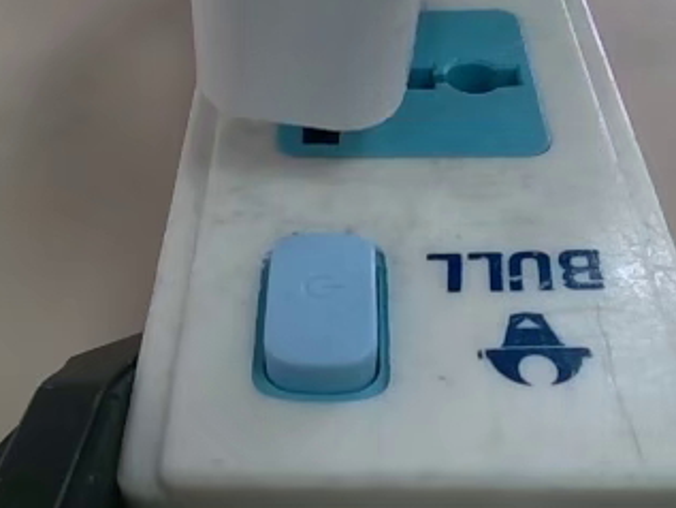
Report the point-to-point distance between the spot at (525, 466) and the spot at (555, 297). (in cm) 2.0 cm
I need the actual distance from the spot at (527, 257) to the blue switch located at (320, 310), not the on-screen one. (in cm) 2.4 cm
